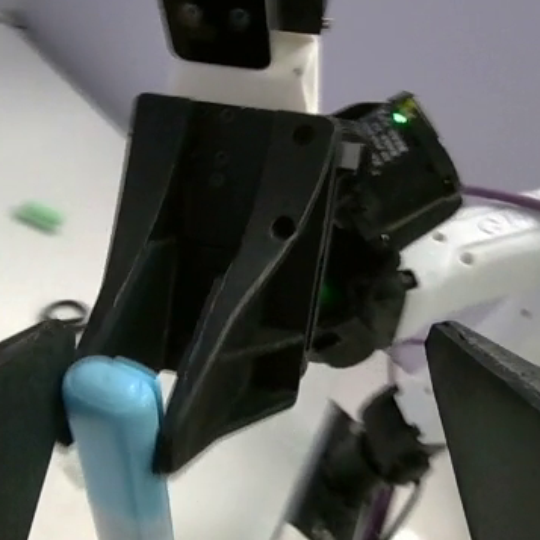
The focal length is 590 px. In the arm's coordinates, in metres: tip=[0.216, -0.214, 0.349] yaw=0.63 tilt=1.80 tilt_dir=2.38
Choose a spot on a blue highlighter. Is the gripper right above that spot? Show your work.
Blue highlighter: at (112, 395)
Going straight down, the gripper lands at: (222, 361)
Error right in the image ≈ -0.023 m
Error up in the image ≈ -0.020 m
Image right, in the arm's axes = (cos(yaw), sin(yaw)) = (cos(0.63), sin(0.63)) = (0.808, 0.589)
Image up, in the arm's axes = (-sin(yaw), cos(yaw)) = (-0.589, 0.808)
Move = error right × image right + error up × image up = -0.023 × (0.808, 0.589) + (-0.020) × (-0.589, 0.808) = (-0.007, -0.030) m
Target = tip + move = (0.216, -0.214) + (-0.007, -0.030) = (0.209, -0.244) m
Distance to move = √((-0.007)² + (-0.030)²) = 0.031 m
Lined up (within 0.02 m)? 0.031 ≥ 0.02, so no
